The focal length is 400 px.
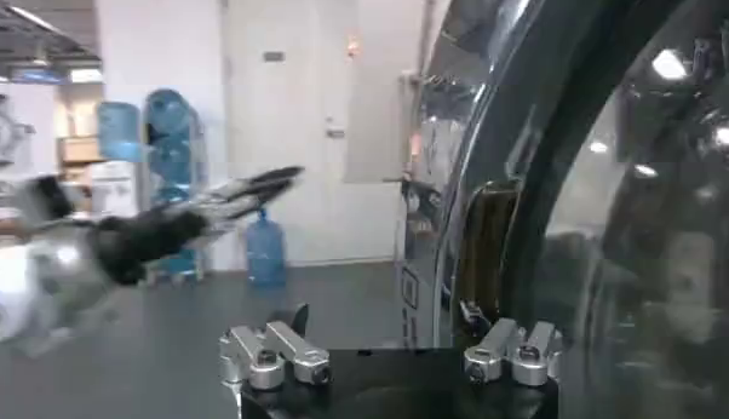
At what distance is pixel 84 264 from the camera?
31.0cm

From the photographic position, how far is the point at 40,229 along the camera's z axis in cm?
31.6

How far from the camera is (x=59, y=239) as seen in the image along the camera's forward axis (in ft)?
1.02

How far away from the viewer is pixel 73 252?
309mm

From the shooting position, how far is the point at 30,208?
316mm
